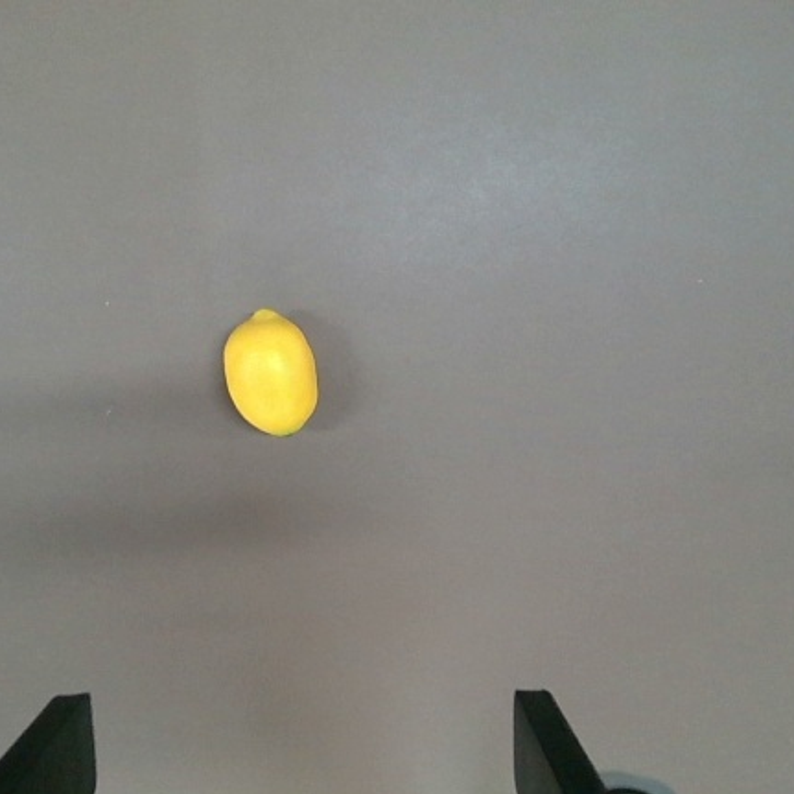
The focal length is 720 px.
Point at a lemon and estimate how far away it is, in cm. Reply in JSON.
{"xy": [269, 369], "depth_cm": 48.7}
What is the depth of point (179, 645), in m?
0.598
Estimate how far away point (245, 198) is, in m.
0.514
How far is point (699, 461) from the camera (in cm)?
55.9
